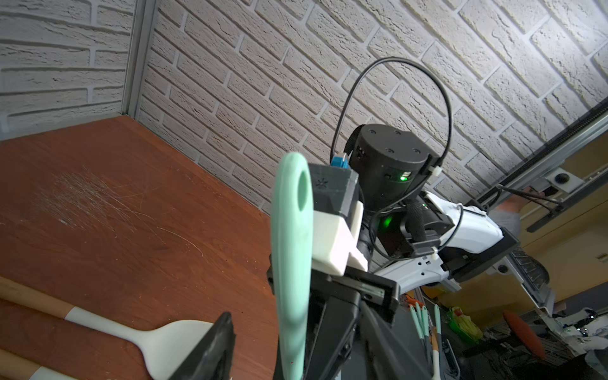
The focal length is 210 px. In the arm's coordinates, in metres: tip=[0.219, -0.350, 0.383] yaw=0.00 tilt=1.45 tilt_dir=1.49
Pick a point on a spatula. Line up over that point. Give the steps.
Spatula: pixel (165, 345)
Spot straight below the gripper: (299, 316)
Gap right in the image ≈ -0.036 m
Gap up in the image ≈ 0.101 m (measured in the arm's xy plane; from this camera angle, the point appears below the landing spot)
Image right, in the arm's axes = (cos(yaw), sin(yaw)) = (cos(0.00), sin(0.00)) = (1.000, 0.000)
Image up, in the arm's axes = (-sin(yaw), cos(yaw)) = (0.000, 1.000)
Move = gap right × image right + gap up × image up = -0.036 × (1.000, 0.000) + 0.101 × (0.000, 1.000) = (-0.036, 0.101) m
Target = tip + move = (0.219, -0.350) + (-0.036, 0.101) = (0.183, -0.249) m
Distance to move = √((-0.036)² + 0.101²) = 0.107 m
Lined up already (within 0.02 m)? 0.107 ≥ 0.02, so no
